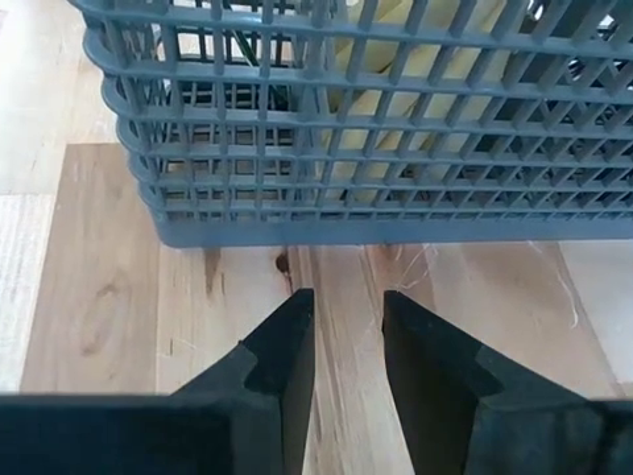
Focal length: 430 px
### Using depth, how far is pixel x=348, y=317 from pixel x=363, y=50 in inches? Just the number.
4.0

### checking depth order, pixel x=1, y=182 or pixel x=363, y=50 nearer the camera?
pixel x=363, y=50

### Which of these is closer to the viewer: pixel x=492, y=260 or pixel x=256, y=302?
pixel x=256, y=302

